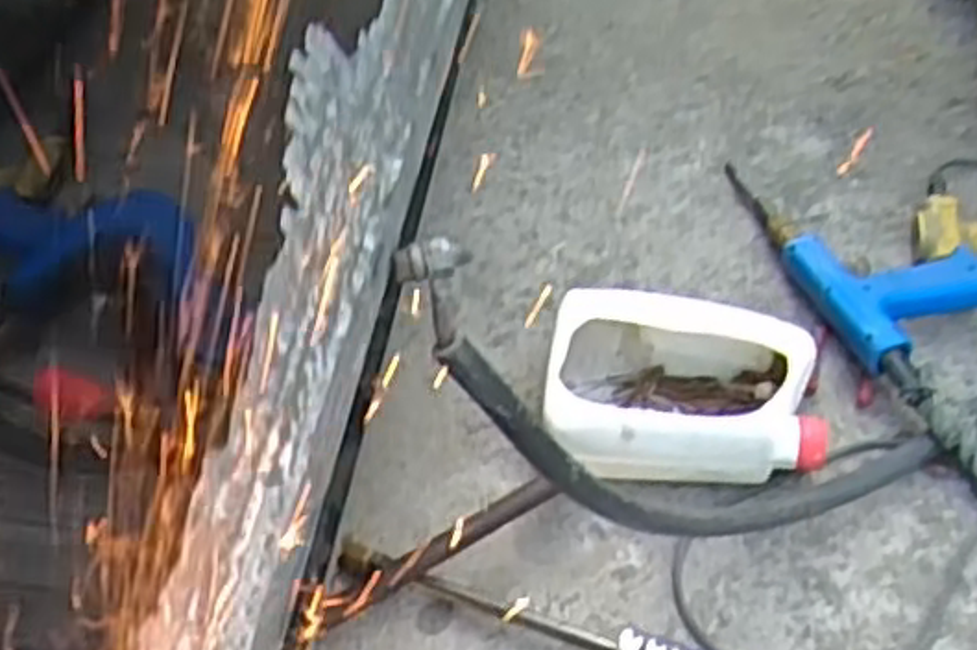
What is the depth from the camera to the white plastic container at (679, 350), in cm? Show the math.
Edge pixels: (542, 412), (829, 424)
Physical size across the view ~ 24.9 cm
Size in pixels = sqrt((829 - 542)**2 + (424 - 412)**2) = 287 px
Focal length ~ 1130 px
Depth = focal length * physical size / size in pixels = 1130 * 24.9 / 287 = 98.0 cm
